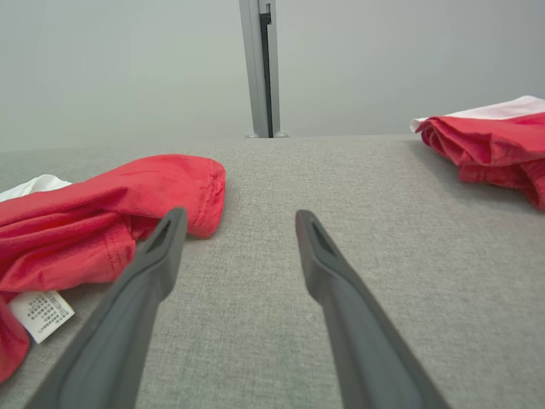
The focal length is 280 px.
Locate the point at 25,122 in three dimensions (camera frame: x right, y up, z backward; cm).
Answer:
(-69.6, 23.1, -69.1)

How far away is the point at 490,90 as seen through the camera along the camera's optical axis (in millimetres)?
547

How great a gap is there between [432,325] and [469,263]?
0.183 feet

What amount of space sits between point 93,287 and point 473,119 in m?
0.348

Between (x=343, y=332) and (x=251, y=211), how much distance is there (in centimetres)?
16.5

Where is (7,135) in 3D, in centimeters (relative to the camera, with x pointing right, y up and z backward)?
(-79.1, 20.7, -72.5)

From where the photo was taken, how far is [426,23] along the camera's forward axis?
1.615ft

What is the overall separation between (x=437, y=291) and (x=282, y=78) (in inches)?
20.25

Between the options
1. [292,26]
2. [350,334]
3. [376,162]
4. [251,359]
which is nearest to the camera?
[350,334]

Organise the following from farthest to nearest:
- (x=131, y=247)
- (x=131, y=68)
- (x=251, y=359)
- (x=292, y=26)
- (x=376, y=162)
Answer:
(x=131, y=68) → (x=292, y=26) → (x=376, y=162) → (x=131, y=247) → (x=251, y=359)

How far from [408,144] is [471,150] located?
0.111 m

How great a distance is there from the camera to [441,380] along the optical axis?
13.2cm

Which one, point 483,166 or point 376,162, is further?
point 376,162

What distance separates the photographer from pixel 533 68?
51.6cm

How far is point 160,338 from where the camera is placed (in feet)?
0.485

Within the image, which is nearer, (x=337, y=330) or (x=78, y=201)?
(x=337, y=330)

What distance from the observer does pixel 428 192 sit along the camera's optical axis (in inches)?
9.51

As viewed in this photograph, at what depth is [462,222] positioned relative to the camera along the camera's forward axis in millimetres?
210

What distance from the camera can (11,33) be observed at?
0.549 meters

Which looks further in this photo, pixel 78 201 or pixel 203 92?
pixel 203 92

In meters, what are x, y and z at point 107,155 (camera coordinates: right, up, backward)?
(-0.225, 0.067, -0.352)

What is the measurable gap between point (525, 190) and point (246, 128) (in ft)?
1.692

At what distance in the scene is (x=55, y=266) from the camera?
14.9cm
